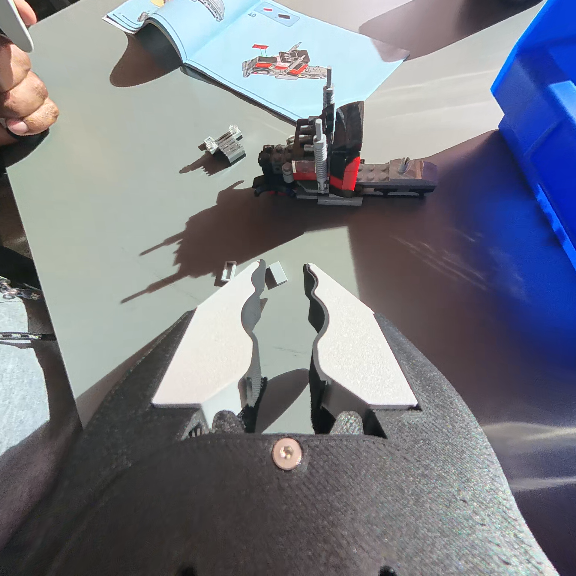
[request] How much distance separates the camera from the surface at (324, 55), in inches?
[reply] 9.5 in
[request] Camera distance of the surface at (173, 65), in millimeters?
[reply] 267 mm
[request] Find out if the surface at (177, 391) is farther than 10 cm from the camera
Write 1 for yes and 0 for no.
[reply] 0
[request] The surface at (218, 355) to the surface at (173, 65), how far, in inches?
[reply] 13.5 in
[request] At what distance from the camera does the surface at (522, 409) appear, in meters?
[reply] 0.131 m
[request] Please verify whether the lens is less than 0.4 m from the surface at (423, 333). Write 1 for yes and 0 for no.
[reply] 1
